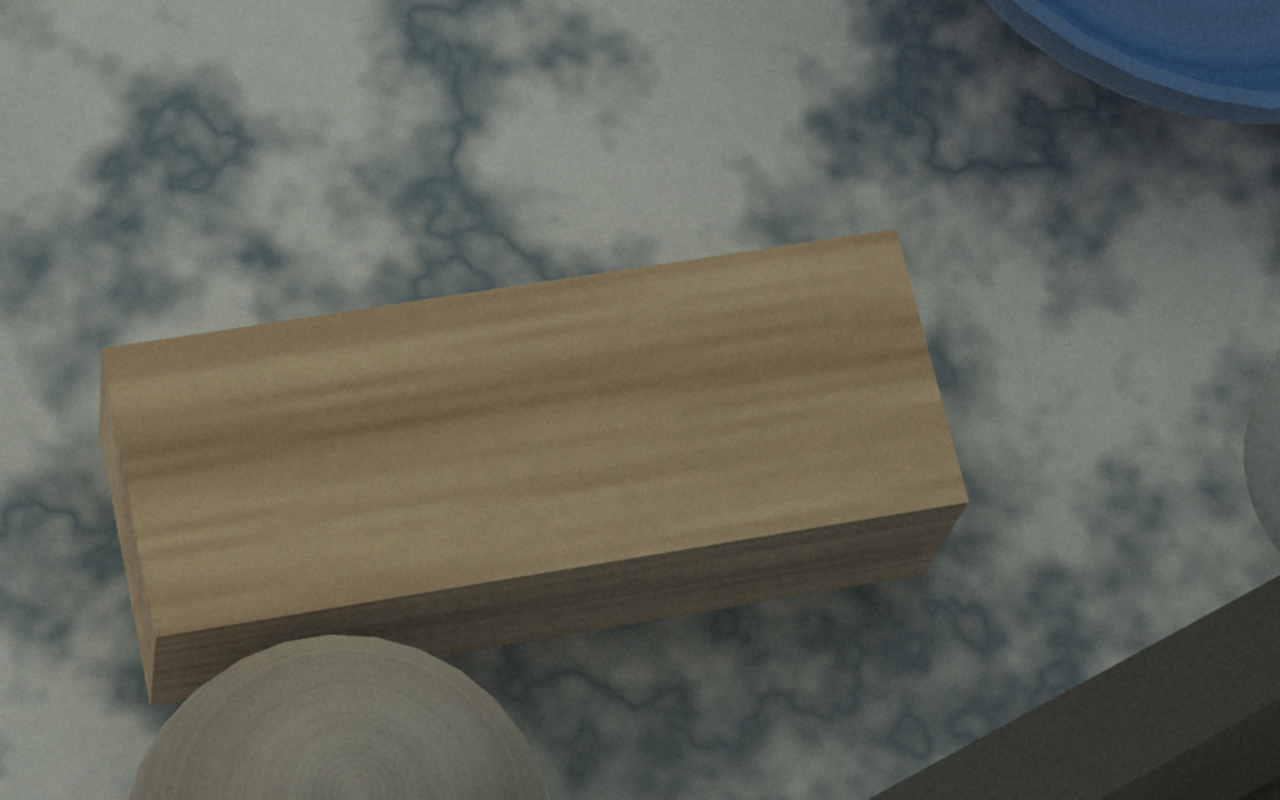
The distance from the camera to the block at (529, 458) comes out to 63.0 cm.
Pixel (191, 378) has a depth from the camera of 62.7 cm.
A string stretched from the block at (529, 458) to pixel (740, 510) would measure 3.5 cm.
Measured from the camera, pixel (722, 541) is 62.9 cm away.
